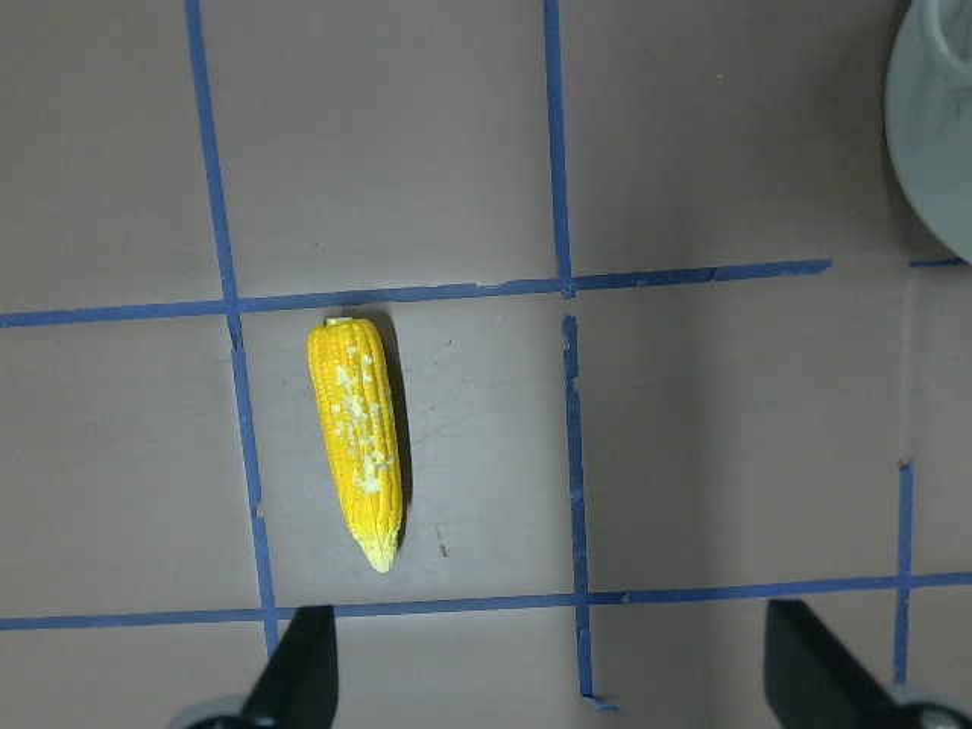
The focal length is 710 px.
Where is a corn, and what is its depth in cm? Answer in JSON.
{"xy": [345, 356], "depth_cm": 46.0}
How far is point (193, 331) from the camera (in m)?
0.505
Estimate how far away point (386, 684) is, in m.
0.558
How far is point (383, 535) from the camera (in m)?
0.489
